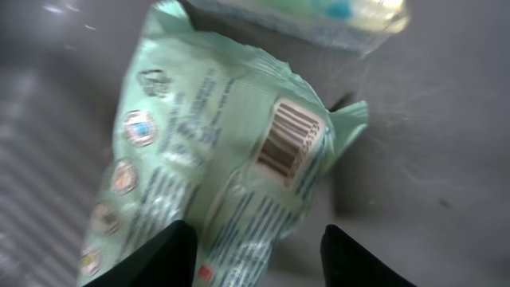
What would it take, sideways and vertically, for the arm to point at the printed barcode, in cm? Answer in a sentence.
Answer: For the TCP to aim directly at the printed barcode, the required in-plane correction is 1.3 centimetres right and 3.9 centimetres up.
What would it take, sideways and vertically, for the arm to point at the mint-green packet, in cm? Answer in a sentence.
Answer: For the TCP to aim directly at the mint-green packet, the required in-plane correction is 0.7 centimetres left and 3.7 centimetres up.
